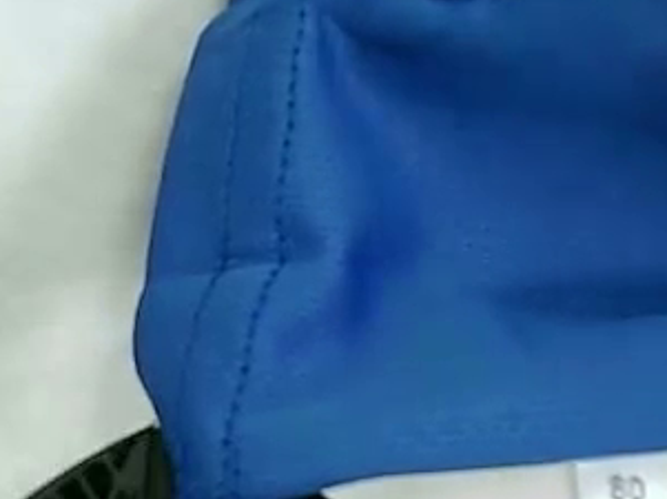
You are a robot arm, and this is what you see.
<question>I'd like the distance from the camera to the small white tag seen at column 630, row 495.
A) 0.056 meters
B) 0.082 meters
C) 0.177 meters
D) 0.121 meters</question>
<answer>C)</answer>
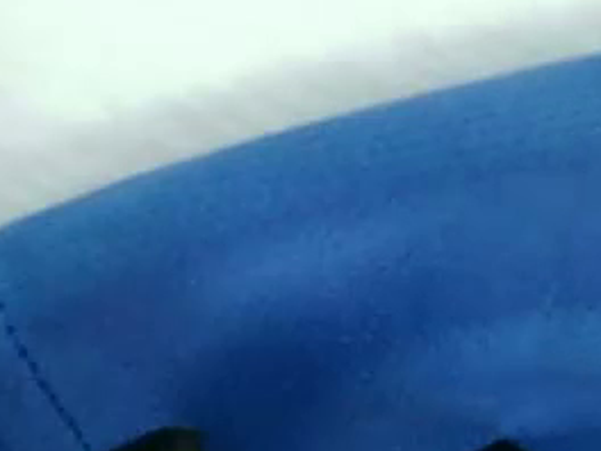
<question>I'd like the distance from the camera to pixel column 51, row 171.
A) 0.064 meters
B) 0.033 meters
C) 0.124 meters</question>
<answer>C)</answer>
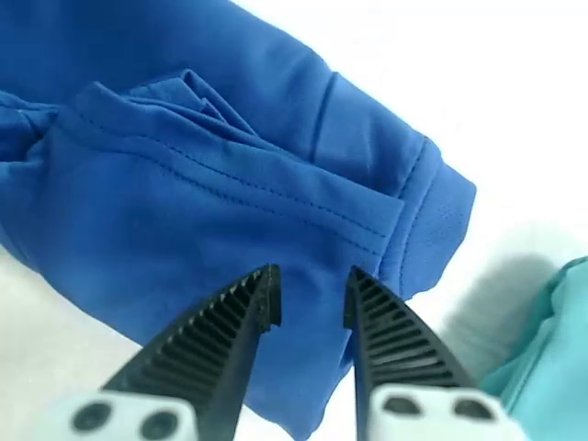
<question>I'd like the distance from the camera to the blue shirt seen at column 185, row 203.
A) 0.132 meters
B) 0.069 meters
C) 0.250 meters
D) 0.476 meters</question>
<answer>A)</answer>
